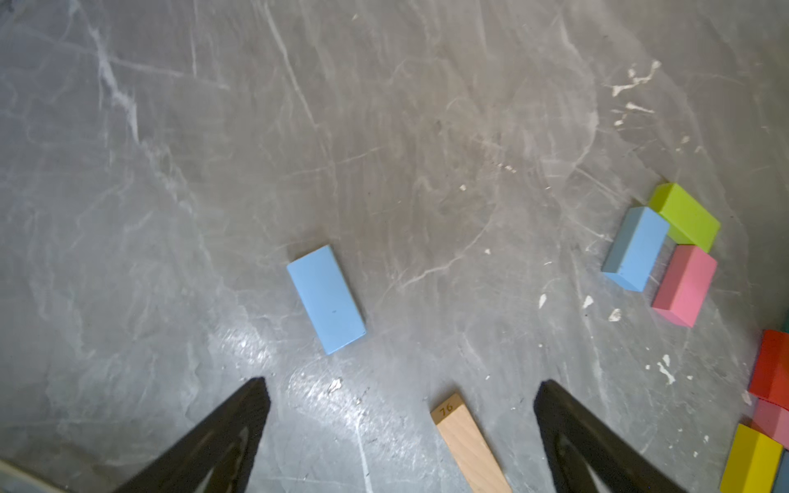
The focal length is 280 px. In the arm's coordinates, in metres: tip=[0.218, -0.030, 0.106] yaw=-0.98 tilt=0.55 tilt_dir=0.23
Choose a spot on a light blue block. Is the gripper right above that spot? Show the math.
Light blue block: pixel (316, 274)
Spot straight below the gripper: (366, 321)
Offset right in the image ≈ -0.034 m
Offset up in the image ≈ 0.032 m
Image right, in the arm's axes = (cos(yaw), sin(yaw)) = (cos(-0.98), sin(-0.98)) = (0.557, -0.830)
Image up, in the arm's axes = (-sin(yaw), cos(yaw)) = (0.830, 0.557)
Move = offset right * image right + offset up * image up = -0.034 * (0.557, -0.830) + 0.032 * (0.830, 0.557) = (0.008, 0.046) m
Goal = tip + move = (0.218, -0.030) + (0.008, 0.046) = (0.226, 0.016) m
Distance to move = sqrt(0.008^2 + 0.046^2) = 0.047 m
Lined up (within 0.02 m)? 0.047 >= 0.02, so no
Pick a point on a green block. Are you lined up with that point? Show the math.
Green block: pixel (694, 228)
Spot straight below the gripper: (366, 321)
Offset right in the image ≈ 0.280 m
Offset up in the image ≈ 0.064 m
Image right, in the arm's axes = (cos(yaw), sin(yaw)) = (cos(-0.98), sin(-0.98)) = (0.557, -0.830)
Image up, in the arm's axes = (-sin(yaw), cos(yaw)) = (0.830, 0.557)
Move = offset right * image right + offset up * image up = 0.280 * (0.557, -0.830) + 0.064 * (0.830, 0.557) = (0.209, -0.197) m
Goal = tip + move = (0.218, -0.030) + (0.209, -0.197) = (0.427, -0.227) m
Distance to move = sqrt(0.209^2 + (-0.197)^2) = 0.287 m
Lined up (within 0.02 m)? 0.287 >= 0.02, so no
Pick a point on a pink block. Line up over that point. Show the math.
Pink block: pixel (683, 290)
Spot straight below the gripper: (366, 321)
Offset right in the image ≈ 0.265 m
Offset up in the image ≈ 0.015 m
Image right, in the arm's axes = (cos(yaw), sin(yaw)) = (cos(-0.98), sin(-0.98)) = (0.557, -0.830)
Image up, in the arm's axes = (-sin(yaw), cos(yaw)) = (0.830, 0.557)
Move = offset right * image right + offset up * image up = 0.265 * (0.557, -0.830) + 0.015 * (0.830, 0.557) = (0.160, -0.212) m
Goal = tip + move = (0.218, -0.030) + (0.160, -0.212) = (0.378, -0.242) m
Distance to move = sqrt(0.160^2 + (-0.212)^2) = 0.266 m
Lined up already (within 0.02 m)? 0.266 >= 0.02, so no
